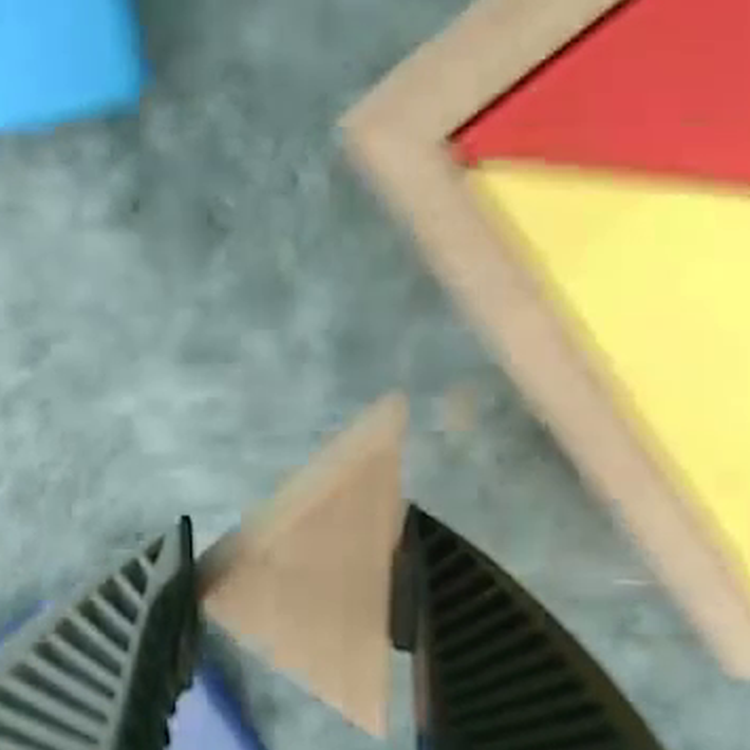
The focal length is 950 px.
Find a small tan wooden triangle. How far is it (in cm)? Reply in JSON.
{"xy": [320, 582], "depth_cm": 12.1}
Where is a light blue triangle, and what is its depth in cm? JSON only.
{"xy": [32, 30], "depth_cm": 11.7}
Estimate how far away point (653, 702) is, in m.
0.181
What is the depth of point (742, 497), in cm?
15.3
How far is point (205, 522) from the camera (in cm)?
16.1
